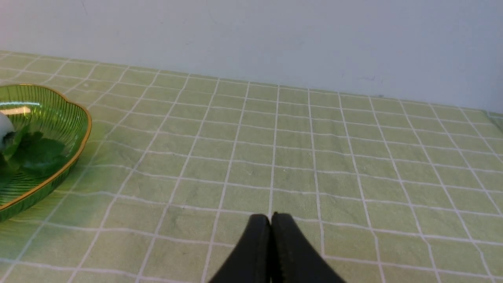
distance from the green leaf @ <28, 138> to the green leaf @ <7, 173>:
5.3cm.
